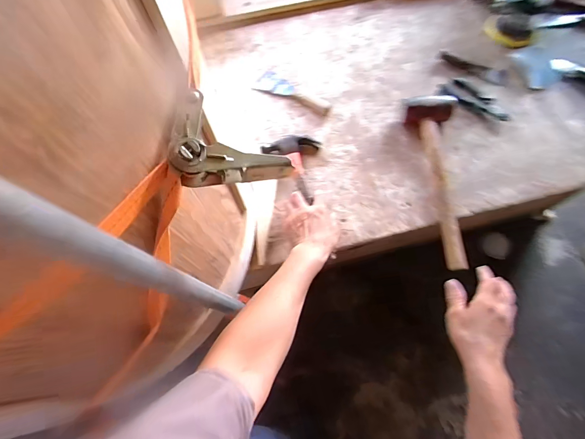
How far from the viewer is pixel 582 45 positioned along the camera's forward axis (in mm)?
718

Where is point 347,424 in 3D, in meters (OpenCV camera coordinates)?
(0.203, 0.760, 1.226)

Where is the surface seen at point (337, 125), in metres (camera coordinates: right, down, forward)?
(0.103, -0.214, 0.752)

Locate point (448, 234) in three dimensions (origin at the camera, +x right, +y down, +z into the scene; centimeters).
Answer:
(28.9, 2.8, 61.1)

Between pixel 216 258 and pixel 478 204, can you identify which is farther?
pixel 478 204

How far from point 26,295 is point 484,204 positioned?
0.702 meters

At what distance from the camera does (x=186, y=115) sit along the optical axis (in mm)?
287

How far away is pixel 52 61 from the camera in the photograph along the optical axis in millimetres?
173

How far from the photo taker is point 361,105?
0.766 metres

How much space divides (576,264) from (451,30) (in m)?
1.260

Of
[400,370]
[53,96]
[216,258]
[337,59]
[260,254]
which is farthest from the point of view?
[400,370]

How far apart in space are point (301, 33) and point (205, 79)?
0.273m

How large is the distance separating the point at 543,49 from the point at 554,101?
0.189 meters

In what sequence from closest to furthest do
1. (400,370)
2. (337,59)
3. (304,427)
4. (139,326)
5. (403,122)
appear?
(139,326) < (403,122) < (337,59) < (304,427) < (400,370)

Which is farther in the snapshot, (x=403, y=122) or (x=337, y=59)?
(x=337, y=59)

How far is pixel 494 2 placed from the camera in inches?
28.31

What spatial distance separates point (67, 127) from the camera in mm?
190

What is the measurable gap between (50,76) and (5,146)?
0.139ft

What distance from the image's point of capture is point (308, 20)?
850 millimetres

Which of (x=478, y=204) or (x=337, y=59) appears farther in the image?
(x=337, y=59)

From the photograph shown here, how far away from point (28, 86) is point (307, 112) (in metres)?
0.639

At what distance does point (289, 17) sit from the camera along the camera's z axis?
85.6 centimetres

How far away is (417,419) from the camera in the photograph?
1.220m
